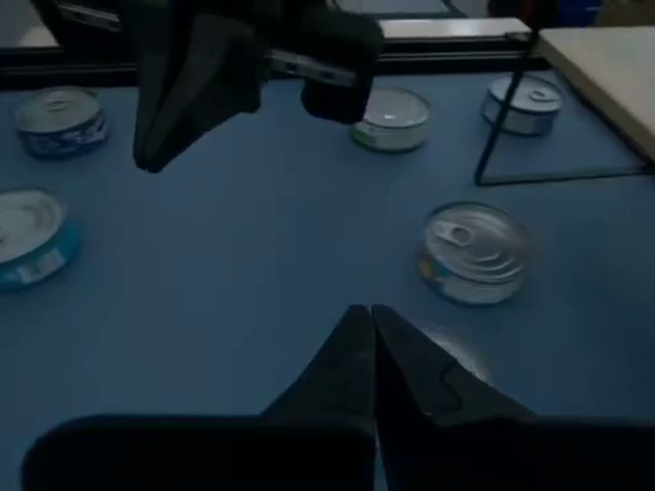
In the comparison between point x=71, y=199 and point x=370, y=375, the closer to the camera is point x=370, y=375.
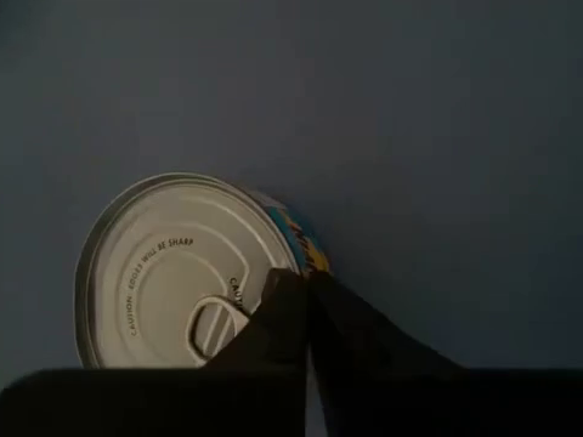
In the comparison between point x=150, y=86 and point x=316, y=165, the closer to the camera is point x=316, y=165.
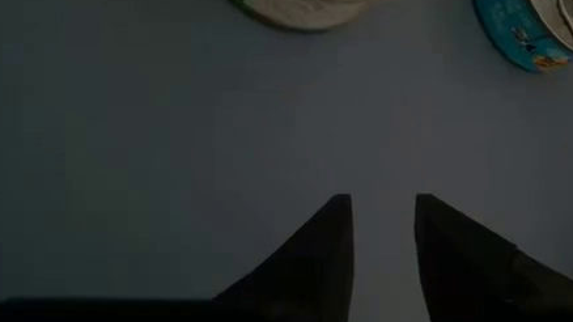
In the comparison between point x=13, y=179 and point x=402, y=265, the closer to the camera is point x=13, y=179.
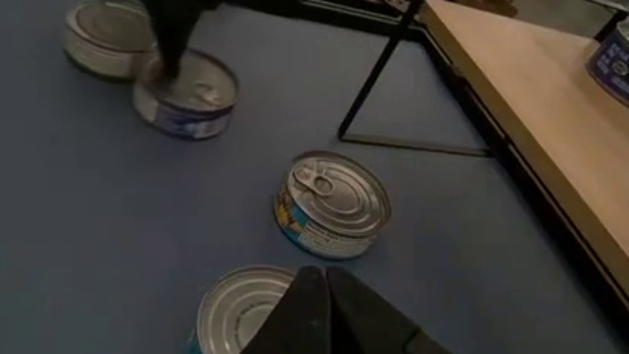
In the comparison between point x=610, y=104 and point x=240, y=41, the closer to the camera is point x=610, y=104.
